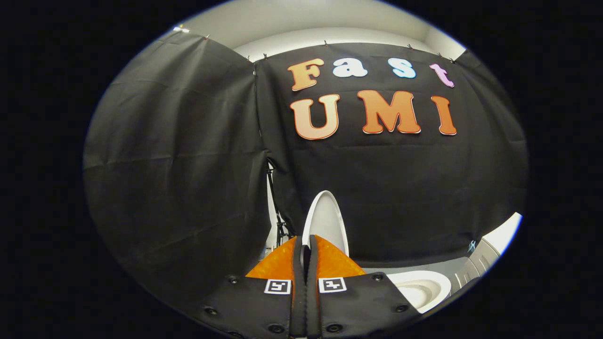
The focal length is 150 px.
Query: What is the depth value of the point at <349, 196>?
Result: The estimated depth of the point at <349, 196> from the camera is 36.1 in.
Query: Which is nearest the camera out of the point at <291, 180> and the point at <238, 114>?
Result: From the camera's viewpoint, the closer of the point at <291, 180> and the point at <238, 114> is the point at <238, 114>.
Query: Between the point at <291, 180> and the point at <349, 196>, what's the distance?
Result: From the point at <291, 180> to the point at <349, 196> it is 16.9 in.
